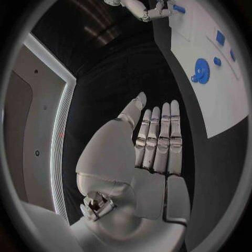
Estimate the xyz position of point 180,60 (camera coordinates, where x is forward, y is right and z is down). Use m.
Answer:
(0.219, 0.254, -0.245)

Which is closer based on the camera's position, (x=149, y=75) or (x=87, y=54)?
(x=149, y=75)

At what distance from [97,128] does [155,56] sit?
99.7 cm

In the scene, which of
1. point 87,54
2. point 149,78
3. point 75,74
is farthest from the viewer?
point 75,74

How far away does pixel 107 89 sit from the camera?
83.1 cm

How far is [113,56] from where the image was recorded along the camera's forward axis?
3.131 ft

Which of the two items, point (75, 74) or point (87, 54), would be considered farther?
point (75, 74)

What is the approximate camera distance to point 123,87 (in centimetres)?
75.1

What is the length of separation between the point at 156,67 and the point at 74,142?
4.417 ft

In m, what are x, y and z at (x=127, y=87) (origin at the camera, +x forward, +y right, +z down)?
(0.735, 0.008, -0.346)

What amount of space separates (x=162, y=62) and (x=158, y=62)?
0.144 feet

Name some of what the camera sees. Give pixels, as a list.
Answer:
- board (220,104)
- gear (201,70)

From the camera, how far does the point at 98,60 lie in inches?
39.48

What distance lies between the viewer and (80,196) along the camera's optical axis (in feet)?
2.140

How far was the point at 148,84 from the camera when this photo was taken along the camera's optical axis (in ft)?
2.142

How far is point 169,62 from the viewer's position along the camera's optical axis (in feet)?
1.081

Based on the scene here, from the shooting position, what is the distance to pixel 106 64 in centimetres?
95.9

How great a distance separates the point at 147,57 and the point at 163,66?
24.2 centimetres
